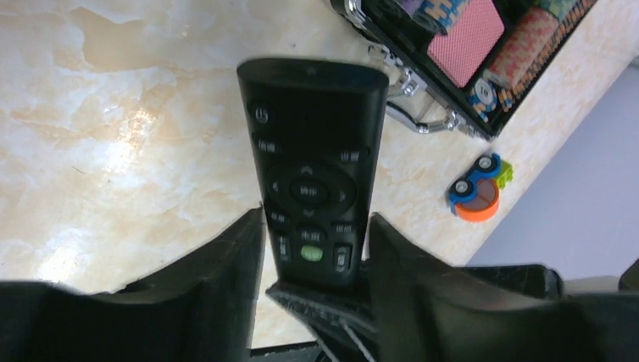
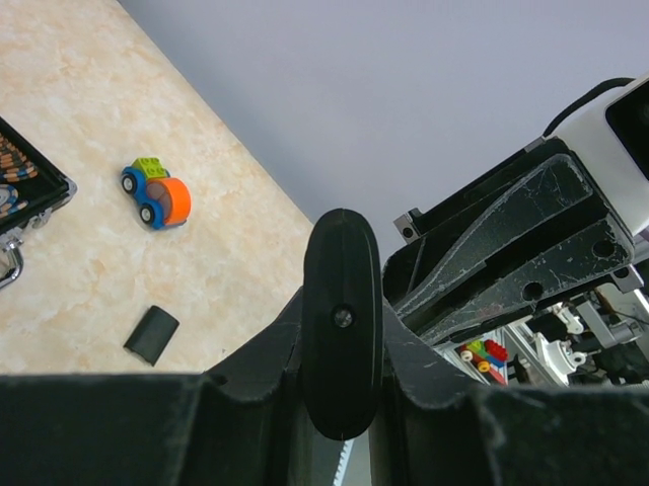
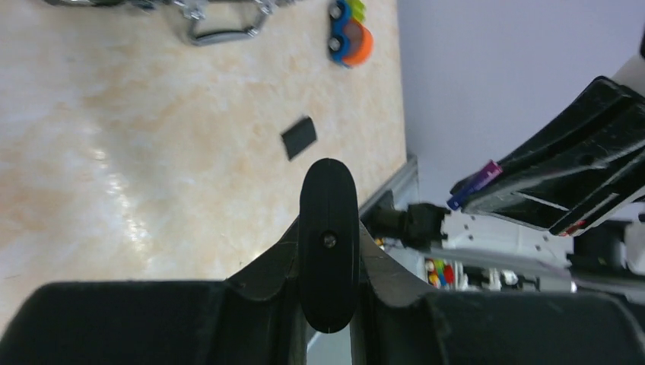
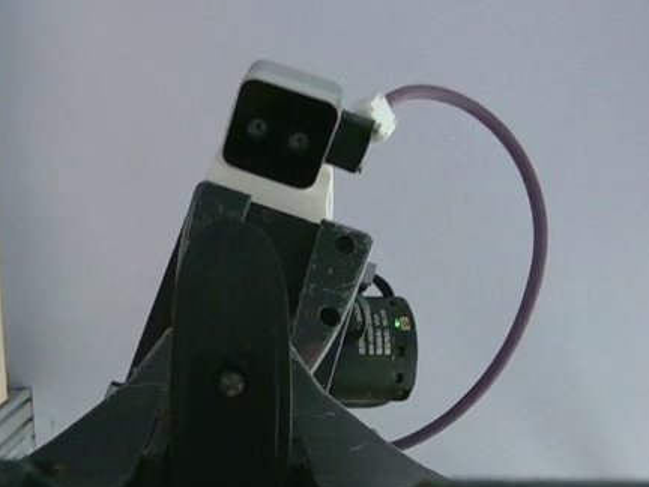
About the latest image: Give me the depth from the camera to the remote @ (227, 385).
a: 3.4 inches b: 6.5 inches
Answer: a
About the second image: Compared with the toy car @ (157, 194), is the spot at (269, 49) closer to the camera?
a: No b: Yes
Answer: a
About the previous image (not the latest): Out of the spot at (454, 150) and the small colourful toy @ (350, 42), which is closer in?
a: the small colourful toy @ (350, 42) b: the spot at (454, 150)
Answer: a
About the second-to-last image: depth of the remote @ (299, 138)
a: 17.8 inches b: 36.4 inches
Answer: a
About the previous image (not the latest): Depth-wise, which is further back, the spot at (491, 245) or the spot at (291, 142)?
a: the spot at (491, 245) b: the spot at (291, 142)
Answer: a
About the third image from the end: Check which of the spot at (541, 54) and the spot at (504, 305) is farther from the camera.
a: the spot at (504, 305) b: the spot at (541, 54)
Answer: b
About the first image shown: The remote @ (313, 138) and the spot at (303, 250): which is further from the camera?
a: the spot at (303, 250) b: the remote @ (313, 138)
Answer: a
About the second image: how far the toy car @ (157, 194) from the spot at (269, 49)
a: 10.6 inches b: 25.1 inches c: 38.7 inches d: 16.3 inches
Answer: d
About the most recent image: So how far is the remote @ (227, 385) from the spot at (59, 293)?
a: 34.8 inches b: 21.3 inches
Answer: a
